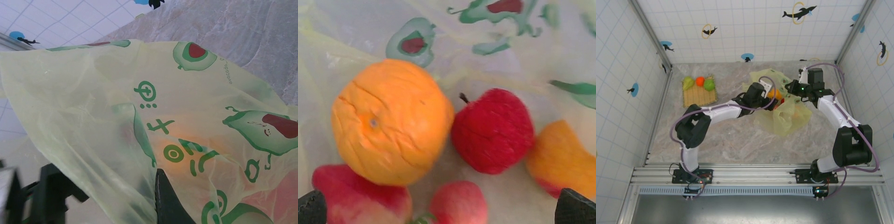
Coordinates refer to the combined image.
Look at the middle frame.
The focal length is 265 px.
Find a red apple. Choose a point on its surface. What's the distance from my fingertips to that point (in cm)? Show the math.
Where the fingertips would meet: at (441, 204), depth ~ 9.6 cm
Red apple: at (492, 130), depth ~ 19.1 cm
Ahead = object depth - fingertip depth = 19.1 - 9.6 = 9.5 cm
Right of the fingertips ~ 3.8 cm
Down from the fingertips ~ -2.0 cm
Distance = sqrt(ahead**2 + right**2 + down**2) = sqrt(9.5**2 + 3.8**2 + (-2.0)**2) = 10.4 cm
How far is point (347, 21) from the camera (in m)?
0.286
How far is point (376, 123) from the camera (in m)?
0.140
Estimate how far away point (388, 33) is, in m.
0.288
